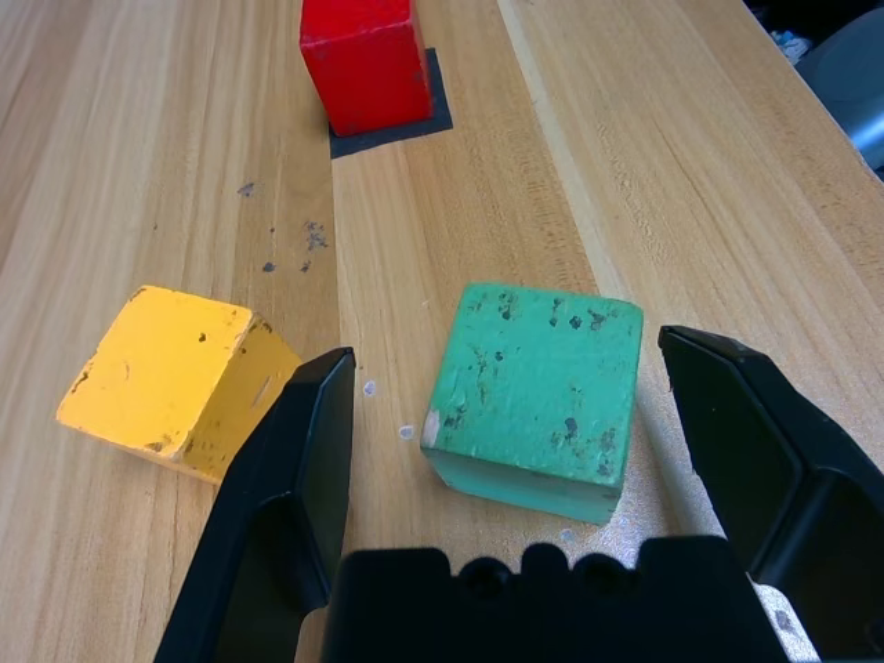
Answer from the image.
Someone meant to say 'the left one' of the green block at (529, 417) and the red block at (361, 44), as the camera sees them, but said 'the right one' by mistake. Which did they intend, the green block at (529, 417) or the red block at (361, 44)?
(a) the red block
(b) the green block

a

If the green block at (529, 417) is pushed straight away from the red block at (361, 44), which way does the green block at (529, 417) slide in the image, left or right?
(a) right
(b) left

a

